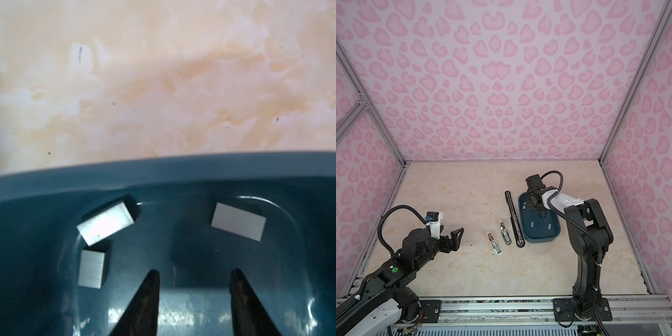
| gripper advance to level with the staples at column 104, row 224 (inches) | 0.7 |
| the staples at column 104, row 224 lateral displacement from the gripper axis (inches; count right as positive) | -1.7 |
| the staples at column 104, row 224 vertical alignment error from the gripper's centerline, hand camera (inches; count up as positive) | 0.6 |
